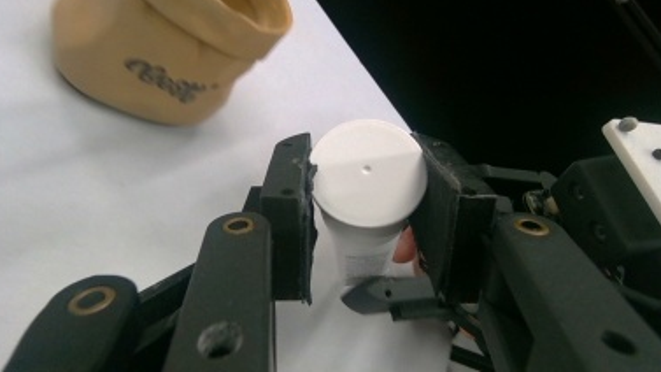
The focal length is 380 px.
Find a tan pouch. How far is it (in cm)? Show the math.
Location: (158, 41)
Opposite edges: (53, 37), (279, 37)
Size in the image = 279 - 53 = 226 px
True size ≈ 9.4 cm
Distance = focal length * true size / size in the image = 380 * 9.4 / 226 = 15.8 cm
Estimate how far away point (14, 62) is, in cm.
15.7
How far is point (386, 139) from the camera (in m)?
0.105
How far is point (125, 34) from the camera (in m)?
0.149
